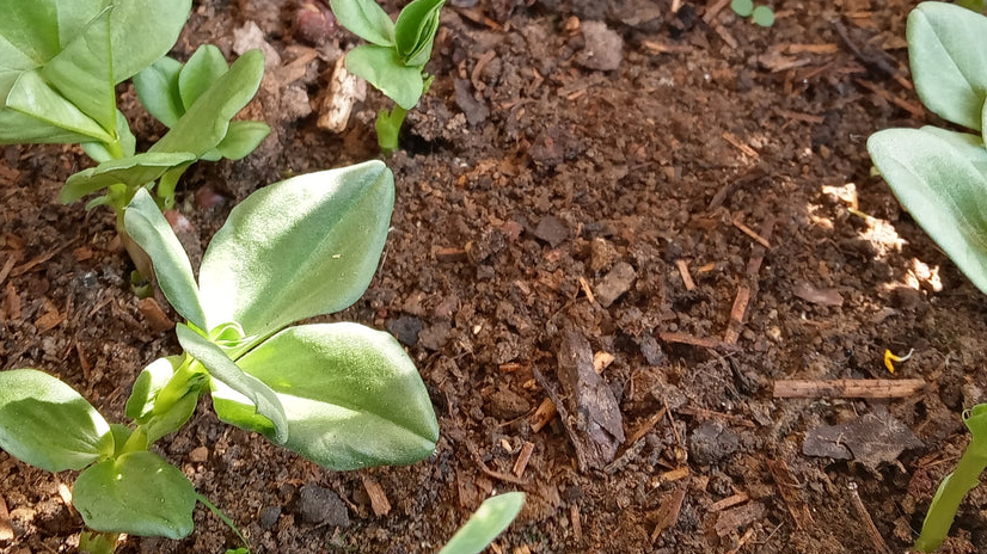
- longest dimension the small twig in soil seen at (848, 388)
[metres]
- 0.034 metres
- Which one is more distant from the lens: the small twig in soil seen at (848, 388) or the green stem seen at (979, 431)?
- the small twig in soil
